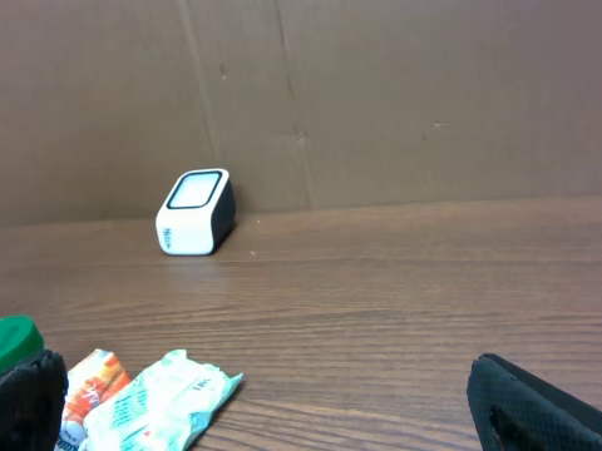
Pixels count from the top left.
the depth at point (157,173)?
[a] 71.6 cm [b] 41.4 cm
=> [a] 71.6 cm
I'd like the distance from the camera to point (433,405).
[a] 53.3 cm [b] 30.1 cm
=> [b] 30.1 cm
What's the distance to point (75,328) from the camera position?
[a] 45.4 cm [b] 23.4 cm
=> [a] 45.4 cm
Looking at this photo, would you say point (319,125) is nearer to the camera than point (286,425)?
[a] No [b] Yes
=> [a] No
